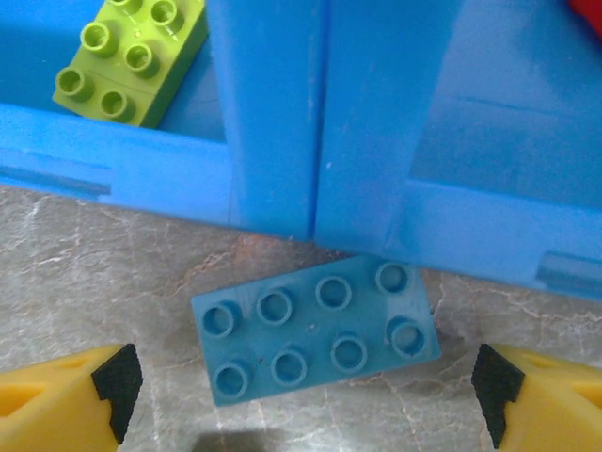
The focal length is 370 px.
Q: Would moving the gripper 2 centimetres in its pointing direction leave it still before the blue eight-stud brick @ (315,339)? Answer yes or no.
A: No
